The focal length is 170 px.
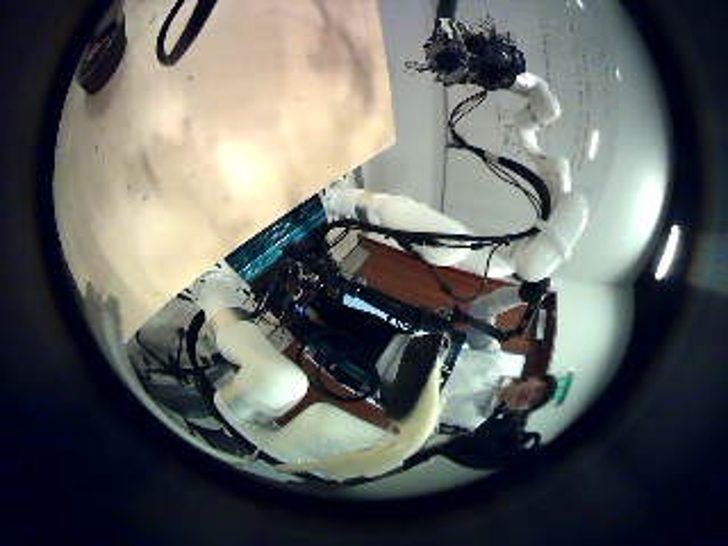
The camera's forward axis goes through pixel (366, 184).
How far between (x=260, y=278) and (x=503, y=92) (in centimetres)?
137.6

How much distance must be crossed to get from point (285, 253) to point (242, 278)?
0.145 m

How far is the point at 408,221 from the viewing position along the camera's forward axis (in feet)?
1.248

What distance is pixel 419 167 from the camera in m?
1.280

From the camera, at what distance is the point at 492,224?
1.105 meters

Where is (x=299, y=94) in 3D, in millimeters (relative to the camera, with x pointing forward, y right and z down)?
(368, -162, -217)

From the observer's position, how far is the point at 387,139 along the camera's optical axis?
2.434 feet

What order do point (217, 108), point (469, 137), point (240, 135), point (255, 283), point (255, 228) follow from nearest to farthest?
point (217, 108) < point (240, 135) < point (255, 228) < point (255, 283) < point (469, 137)

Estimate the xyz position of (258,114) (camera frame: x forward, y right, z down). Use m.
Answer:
(0.301, -0.222, -0.143)

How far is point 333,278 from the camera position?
406mm

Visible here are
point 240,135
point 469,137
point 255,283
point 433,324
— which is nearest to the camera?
point 240,135

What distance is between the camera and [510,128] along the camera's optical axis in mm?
793

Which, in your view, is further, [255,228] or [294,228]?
[294,228]

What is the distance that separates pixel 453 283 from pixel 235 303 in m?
1.567

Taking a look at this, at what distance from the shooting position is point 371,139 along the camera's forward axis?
25.32 inches

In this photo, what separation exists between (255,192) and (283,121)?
16.6 cm

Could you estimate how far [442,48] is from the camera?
0.827ft

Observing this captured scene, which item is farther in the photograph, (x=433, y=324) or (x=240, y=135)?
(x=433, y=324)

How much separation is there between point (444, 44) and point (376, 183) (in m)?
1.382

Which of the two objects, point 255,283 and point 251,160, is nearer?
point 251,160

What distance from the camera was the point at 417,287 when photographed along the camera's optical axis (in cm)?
133.8

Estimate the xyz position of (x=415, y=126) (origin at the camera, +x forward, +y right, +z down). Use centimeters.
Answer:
(115.3, 34.1, -41.2)

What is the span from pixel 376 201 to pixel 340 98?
31.9 centimetres
